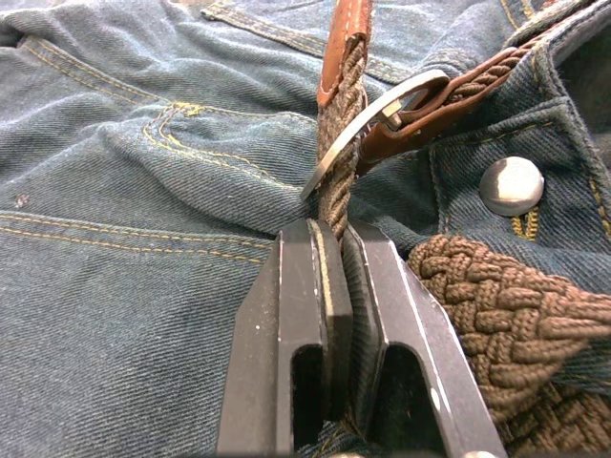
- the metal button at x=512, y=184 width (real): 15 mm
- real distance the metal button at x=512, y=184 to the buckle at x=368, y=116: 42 mm
